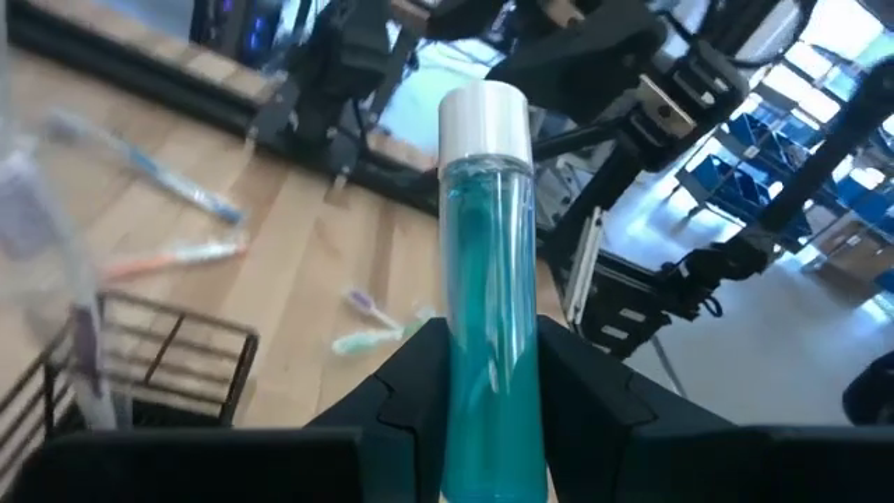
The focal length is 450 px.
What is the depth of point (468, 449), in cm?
8.3
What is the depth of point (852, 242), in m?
4.26
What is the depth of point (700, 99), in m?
0.20
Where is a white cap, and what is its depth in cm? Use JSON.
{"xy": [482, 111], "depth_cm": 10.6}
